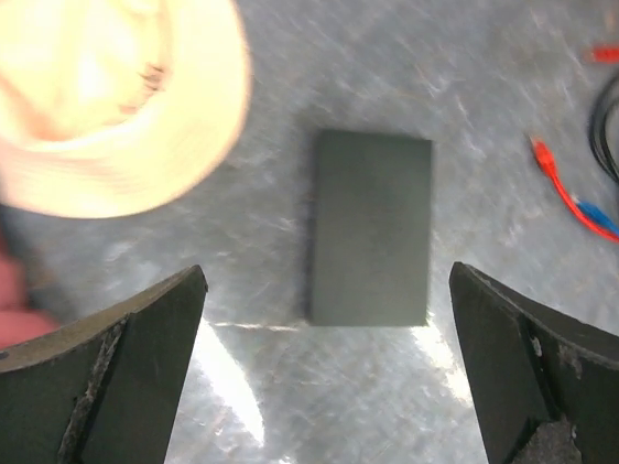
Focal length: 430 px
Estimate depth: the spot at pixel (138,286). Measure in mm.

350 millimeters

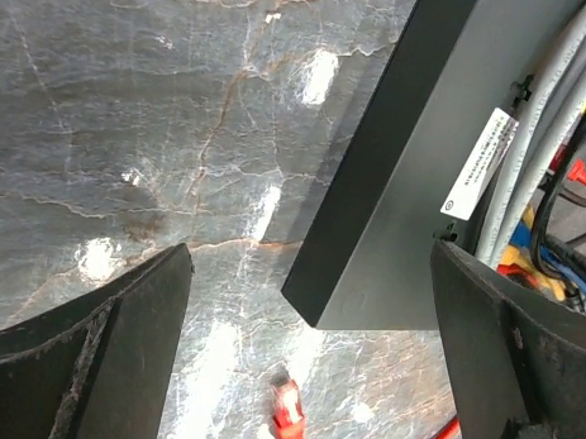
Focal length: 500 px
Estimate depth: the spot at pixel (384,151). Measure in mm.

174 millimeters

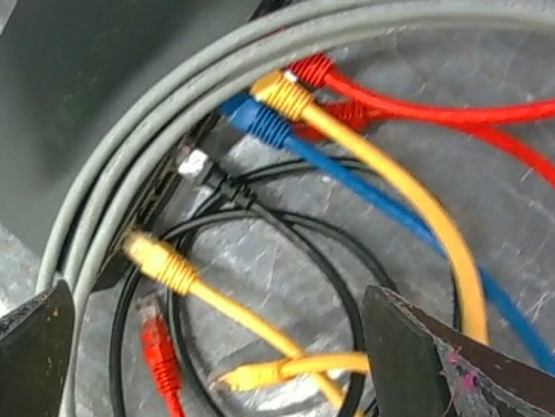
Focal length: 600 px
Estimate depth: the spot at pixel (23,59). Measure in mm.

253 millimeters

